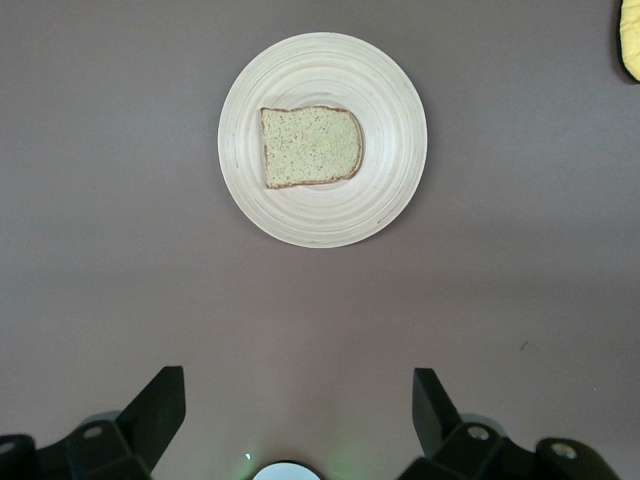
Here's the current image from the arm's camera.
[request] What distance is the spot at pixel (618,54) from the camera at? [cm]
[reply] The range from the camera to the spot at pixel (618,54) is 53.6 cm.
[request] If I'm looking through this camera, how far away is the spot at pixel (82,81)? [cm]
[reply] The z-distance from the camera to the spot at pixel (82,81) is 60.7 cm.
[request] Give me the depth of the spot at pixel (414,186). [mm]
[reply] Measured from the camera, the spot at pixel (414,186) is 555 mm away.
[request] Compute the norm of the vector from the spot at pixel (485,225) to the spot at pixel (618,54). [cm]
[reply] The straight-line distance between the spot at pixel (485,225) and the spot at pixel (618,54) is 29.1 cm.
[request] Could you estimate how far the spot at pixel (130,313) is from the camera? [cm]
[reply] The spot at pixel (130,313) is at a depth of 67.4 cm.
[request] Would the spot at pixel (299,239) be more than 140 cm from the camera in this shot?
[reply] No
